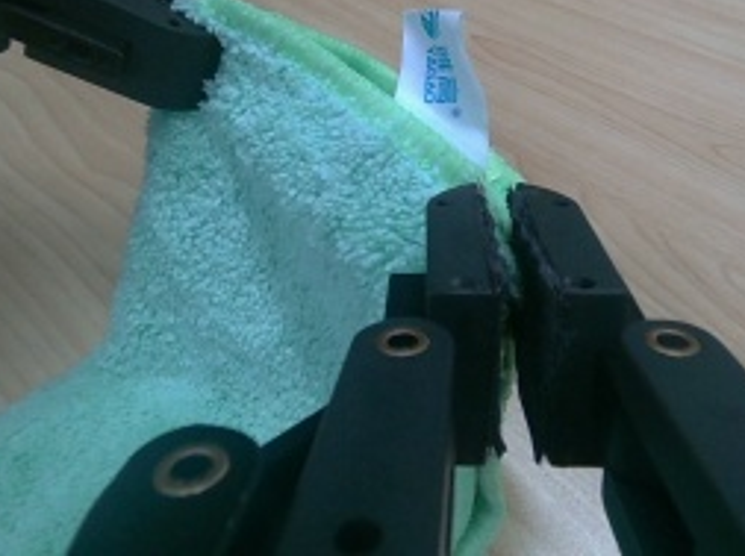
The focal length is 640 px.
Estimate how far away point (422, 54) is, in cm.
10.4
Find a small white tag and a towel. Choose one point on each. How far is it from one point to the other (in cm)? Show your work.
Small white tag: at (437, 83), depth ≈ 10.3 cm
Towel: at (295, 175), depth ≈ 12.0 cm
Difference across the image ≈ 3.0 cm
Depth difference = 12.0 - 10.3 = 1.7 cm
Distance = √(difference across the image² + depth difference²) = √(3.0² + 1.7²) = 3.4 cm
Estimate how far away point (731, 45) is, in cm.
28.5
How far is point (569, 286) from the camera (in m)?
0.07
